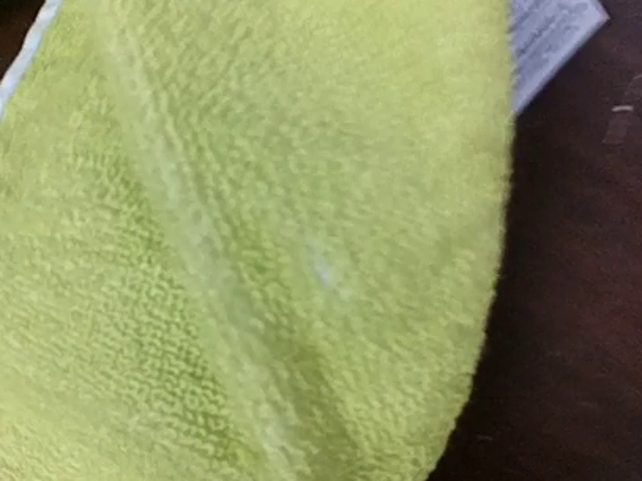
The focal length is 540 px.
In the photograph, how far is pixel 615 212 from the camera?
0.096m

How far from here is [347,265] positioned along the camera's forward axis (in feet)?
0.294

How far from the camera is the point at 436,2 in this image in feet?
0.310

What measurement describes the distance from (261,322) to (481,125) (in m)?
0.052

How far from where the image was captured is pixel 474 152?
9.1 centimetres

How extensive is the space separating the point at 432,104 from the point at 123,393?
0.263 ft

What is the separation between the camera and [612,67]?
9.7cm

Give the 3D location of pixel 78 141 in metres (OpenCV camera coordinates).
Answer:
(-0.055, -0.023, 0.112)

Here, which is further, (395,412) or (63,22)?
(63,22)

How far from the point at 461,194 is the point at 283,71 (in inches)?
1.56

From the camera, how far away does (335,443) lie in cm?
8.4

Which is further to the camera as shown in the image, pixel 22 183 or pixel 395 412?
pixel 22 183

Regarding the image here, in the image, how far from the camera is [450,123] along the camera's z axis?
3.62 inches

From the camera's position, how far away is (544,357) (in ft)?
0.321

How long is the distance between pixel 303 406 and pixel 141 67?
6.9 cm

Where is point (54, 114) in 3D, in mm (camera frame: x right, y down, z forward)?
(-64, -31, 116)

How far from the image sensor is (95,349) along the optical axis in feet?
0.329

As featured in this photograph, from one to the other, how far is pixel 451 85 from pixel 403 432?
62 mm

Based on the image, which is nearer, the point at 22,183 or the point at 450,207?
the point at 450,207

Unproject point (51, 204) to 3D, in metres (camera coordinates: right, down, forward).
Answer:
(-0.060, -0.008, 0.110)

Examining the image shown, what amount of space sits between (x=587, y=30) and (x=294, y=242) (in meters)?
0.077
